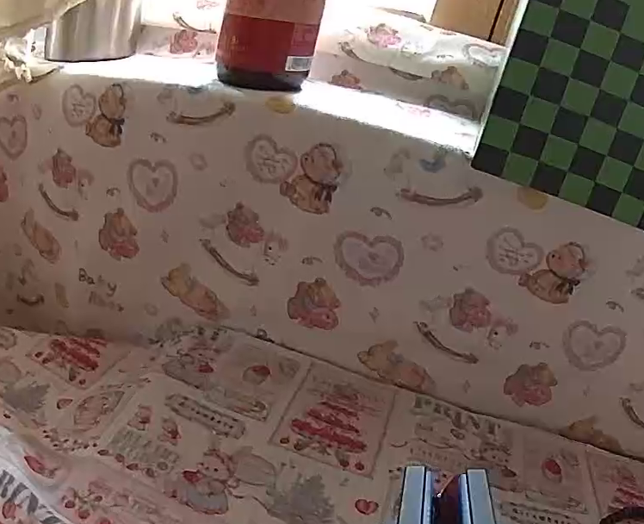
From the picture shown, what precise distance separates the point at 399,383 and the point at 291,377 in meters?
0.064

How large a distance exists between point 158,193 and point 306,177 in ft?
0.299

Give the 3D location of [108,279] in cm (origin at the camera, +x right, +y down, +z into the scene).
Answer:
(-14.2, 0.7, 33.0)

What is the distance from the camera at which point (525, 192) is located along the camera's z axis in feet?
0.775

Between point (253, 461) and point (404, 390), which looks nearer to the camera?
point (253, 461)

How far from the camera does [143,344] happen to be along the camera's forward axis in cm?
34.4

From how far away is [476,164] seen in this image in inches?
8.61

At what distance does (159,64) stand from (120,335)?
0.179 metres

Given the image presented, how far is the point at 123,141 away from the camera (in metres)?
0.289

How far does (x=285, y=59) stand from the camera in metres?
0.274

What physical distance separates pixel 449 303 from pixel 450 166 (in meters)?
0.075

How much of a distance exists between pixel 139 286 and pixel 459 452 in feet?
0.717

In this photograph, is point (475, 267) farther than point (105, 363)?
No

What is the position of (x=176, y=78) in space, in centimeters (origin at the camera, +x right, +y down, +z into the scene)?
(-8.7, -10.5, 28.4)

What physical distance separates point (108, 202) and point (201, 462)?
6.64 inches

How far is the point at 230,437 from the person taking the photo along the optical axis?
245 mm

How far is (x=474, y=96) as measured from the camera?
0.325 meters

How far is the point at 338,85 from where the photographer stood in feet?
1.137

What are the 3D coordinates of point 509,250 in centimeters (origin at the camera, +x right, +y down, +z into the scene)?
(9.2, -0.7, 25.0)

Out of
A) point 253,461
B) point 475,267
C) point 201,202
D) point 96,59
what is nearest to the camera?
point 253,461

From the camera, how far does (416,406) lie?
28.8cm

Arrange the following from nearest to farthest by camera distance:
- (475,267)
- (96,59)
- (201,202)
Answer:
1. (475,267)
2. (201,202)
3. (96,59)

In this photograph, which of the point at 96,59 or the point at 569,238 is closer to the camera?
the point at 569,238
